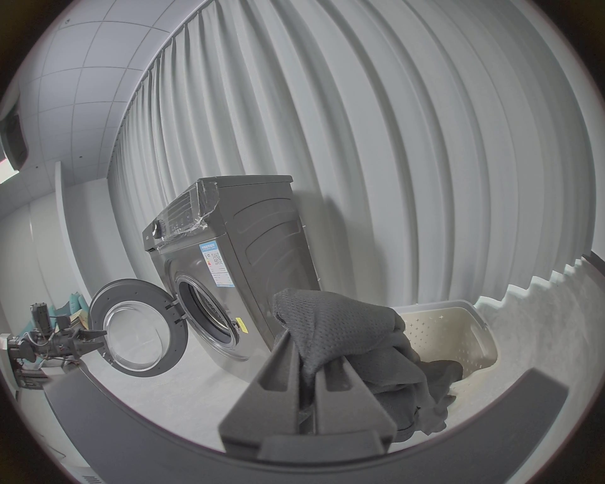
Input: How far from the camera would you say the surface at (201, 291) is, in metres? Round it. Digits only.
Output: 0.43
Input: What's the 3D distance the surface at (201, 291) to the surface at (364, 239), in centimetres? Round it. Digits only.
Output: 70
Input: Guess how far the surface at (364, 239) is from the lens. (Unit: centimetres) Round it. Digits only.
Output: 76
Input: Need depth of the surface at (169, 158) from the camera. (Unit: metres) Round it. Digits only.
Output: 1.02
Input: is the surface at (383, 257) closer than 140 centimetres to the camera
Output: yes
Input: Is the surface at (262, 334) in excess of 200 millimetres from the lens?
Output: yes
